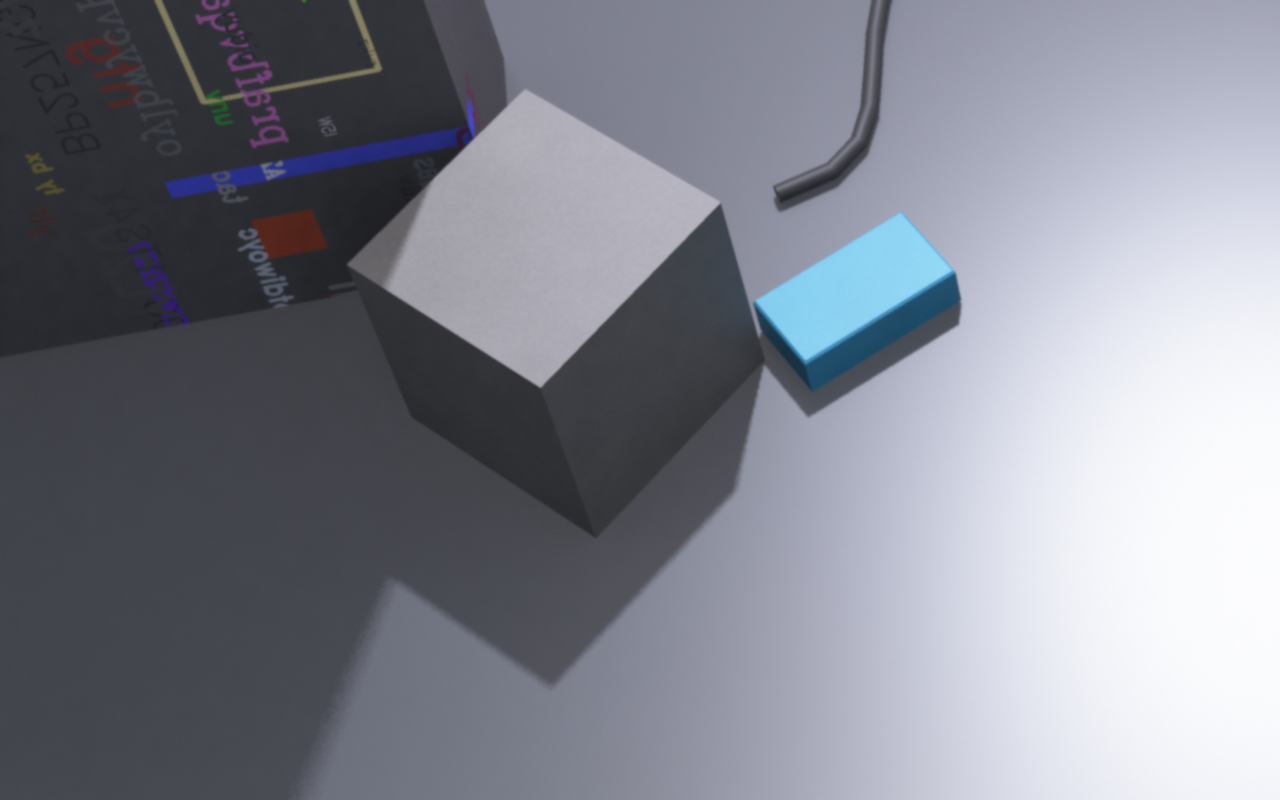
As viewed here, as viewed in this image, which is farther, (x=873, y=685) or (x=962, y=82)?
(x=962, y=82)

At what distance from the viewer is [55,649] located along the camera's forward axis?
2.334 ft

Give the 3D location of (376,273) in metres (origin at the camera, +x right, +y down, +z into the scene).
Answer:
(-0.049, -0.023, 0.685)

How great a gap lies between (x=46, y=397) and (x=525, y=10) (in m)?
0.132

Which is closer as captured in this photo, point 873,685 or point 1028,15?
point 873,685

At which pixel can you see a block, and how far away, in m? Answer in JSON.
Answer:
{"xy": [857, 301], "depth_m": 0.710}

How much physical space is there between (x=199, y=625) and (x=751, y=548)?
108 mm

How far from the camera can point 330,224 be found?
2.392 ft

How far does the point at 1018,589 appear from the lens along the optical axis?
0.678 m

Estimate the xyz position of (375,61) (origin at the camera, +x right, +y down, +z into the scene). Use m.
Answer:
(-0.050, -0.064, 0.691)

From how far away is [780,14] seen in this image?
0.770 meters

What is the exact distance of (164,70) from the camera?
2.260ft

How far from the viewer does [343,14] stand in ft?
2.232

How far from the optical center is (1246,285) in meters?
0.707

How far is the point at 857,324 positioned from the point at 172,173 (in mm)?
136

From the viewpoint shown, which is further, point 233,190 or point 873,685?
point 233,190

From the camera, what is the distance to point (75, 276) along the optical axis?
0.736 metres

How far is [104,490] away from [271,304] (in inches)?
2.03
